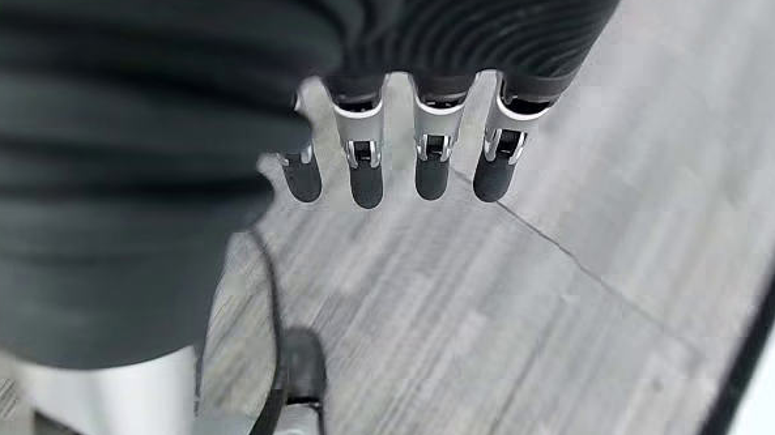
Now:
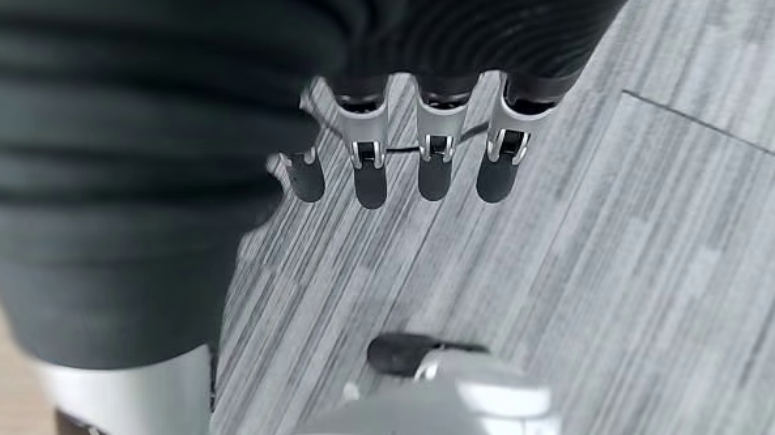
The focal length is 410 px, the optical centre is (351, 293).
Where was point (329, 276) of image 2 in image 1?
hidden
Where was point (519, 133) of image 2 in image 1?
on the gripper
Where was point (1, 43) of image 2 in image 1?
on the gripper
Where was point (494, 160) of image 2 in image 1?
on the gripper
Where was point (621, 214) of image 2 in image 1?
[406, 268]
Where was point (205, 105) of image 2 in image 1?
on the gripper
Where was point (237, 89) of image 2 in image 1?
on the gripper
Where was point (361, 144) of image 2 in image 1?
on the gripper
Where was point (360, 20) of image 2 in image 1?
on the gripper
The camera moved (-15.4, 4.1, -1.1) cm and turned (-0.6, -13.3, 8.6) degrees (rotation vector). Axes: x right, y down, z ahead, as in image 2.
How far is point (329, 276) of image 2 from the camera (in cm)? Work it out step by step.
Match in image 1: hidden, so can't triangulate
Depth ≈ 58.3 cm
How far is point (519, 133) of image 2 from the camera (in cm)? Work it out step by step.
Match in image 1: it moves with the camera, so can't triangulate
Depth ≈ 14.6 cm
